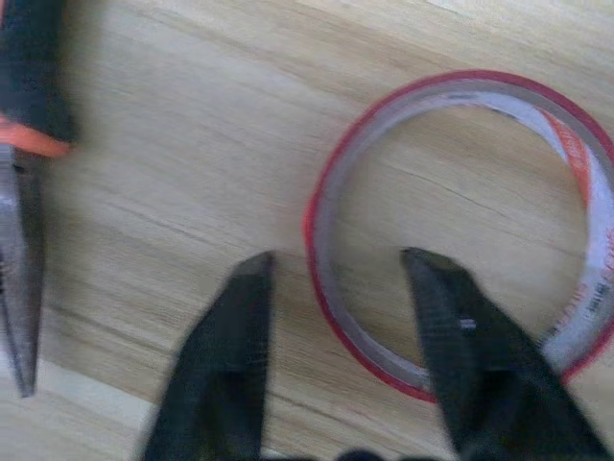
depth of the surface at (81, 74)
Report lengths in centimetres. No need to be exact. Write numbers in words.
Eleven centimetres.
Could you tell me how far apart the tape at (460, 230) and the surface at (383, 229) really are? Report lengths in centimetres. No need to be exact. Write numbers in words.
Two centimetres.
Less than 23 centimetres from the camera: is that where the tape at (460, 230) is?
Yes.
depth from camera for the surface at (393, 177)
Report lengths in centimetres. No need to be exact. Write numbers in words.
Eleven centimetres.
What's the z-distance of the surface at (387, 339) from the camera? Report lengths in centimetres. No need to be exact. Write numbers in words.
Eleven centimetres.
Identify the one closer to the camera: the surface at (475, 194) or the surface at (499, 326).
The surface at (499, 326).
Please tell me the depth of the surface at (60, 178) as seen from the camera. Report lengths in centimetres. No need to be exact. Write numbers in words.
Eleven centimetres.
